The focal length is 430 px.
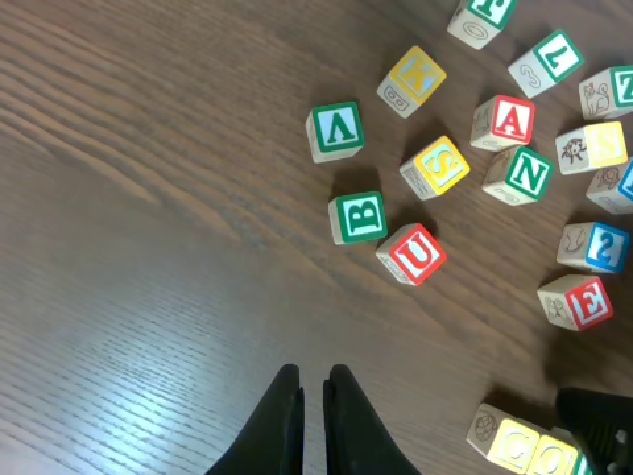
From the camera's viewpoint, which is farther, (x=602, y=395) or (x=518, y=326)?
(x=518, y=326)

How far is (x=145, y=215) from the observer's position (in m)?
0.286

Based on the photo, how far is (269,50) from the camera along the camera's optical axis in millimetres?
303

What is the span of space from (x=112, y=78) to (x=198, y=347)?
0.628 feet

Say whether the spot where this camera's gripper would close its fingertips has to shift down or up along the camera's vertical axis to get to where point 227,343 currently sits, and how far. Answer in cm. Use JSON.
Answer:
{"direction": "down", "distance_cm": 3.8}

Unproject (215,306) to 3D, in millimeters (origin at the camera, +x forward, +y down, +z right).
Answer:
(291, 47, -69)

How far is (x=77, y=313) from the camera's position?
27.8 centimetres

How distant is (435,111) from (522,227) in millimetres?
109

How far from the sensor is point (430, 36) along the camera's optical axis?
32.0 centimetres

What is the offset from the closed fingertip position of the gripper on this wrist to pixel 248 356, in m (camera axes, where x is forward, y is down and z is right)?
(0.197, 0.048, -0.044)

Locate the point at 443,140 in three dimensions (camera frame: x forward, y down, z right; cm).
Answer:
(28.6, -6.5, 8.5)

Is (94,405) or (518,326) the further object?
(518,326)

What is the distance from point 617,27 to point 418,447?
1.191 ft

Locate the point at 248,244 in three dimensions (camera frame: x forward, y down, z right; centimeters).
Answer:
(29.5, 0.5, -4.7)

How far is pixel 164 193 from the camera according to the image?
0.289m

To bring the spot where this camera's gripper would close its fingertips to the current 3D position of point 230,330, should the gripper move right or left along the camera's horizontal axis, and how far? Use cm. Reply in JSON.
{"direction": "left", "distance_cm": 5.7}

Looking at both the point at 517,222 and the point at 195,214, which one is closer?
the point at 195,214

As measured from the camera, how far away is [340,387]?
0.272ft

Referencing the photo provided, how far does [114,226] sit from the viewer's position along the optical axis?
0.283 m

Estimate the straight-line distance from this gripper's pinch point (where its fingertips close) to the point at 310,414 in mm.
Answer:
219

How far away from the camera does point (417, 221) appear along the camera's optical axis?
0.313 metres

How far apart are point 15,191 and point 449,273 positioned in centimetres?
30.2

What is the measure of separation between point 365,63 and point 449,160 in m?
0.095

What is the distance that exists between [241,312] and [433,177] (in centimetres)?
15.7

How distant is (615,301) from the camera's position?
0.333 metres
